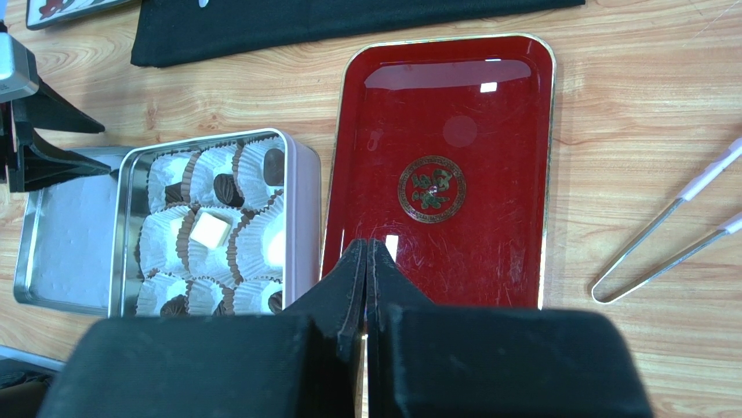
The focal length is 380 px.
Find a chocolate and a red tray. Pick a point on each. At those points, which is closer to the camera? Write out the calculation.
Chocolate: pixel (209, 229), depth ≈ 34.6 cm
Red tray: pixel (453, 105), depth ≈ 30.7 cm
Compare the depths: 30.7 < 34.6
Answer: red tray
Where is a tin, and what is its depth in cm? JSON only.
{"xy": [302, 218], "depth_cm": 30.7}
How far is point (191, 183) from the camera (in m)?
0.357
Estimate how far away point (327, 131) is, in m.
0.346
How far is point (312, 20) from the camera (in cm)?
35.2
